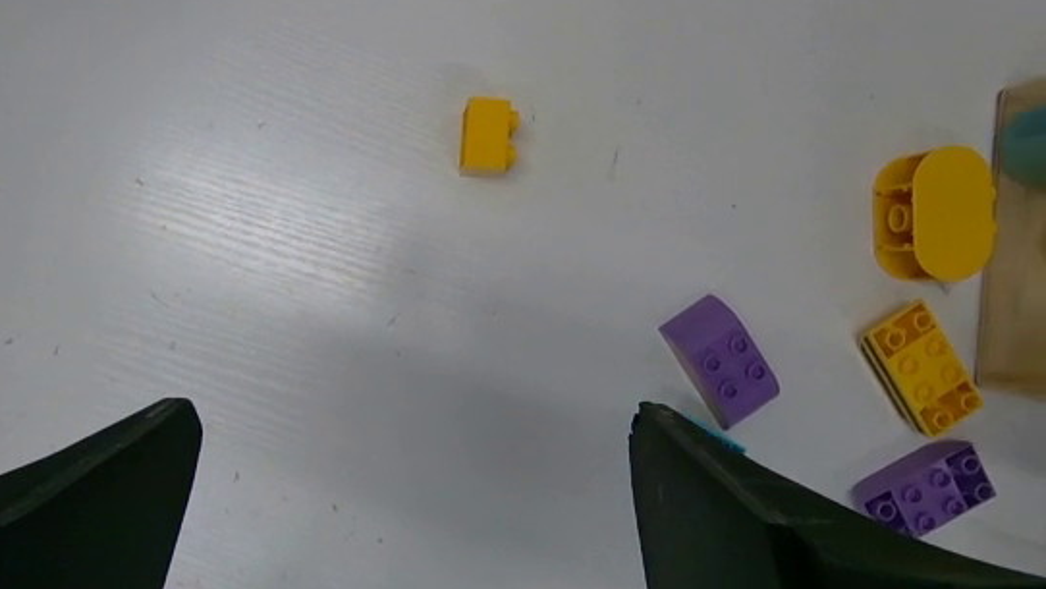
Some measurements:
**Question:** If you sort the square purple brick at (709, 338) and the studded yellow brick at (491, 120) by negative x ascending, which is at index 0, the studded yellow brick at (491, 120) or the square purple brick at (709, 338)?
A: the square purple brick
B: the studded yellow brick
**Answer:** A

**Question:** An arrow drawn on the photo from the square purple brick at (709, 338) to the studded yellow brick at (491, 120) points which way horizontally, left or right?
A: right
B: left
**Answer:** B

